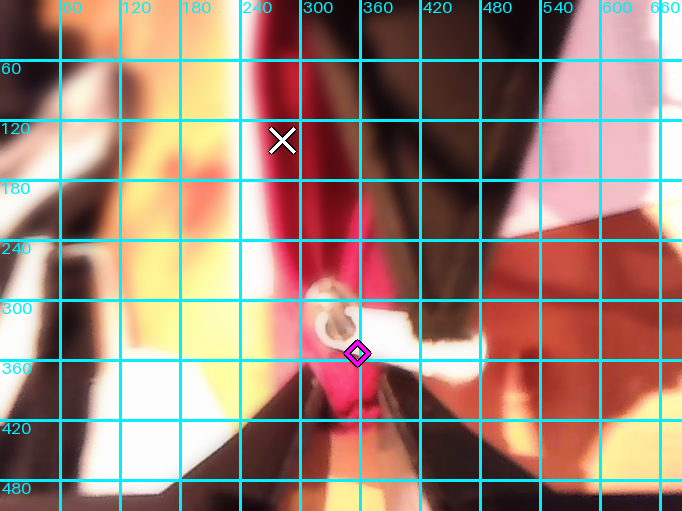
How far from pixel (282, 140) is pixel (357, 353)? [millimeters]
about 50 mm
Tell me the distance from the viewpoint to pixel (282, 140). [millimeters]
about 135 mm
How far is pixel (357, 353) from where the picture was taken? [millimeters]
about 115 mm
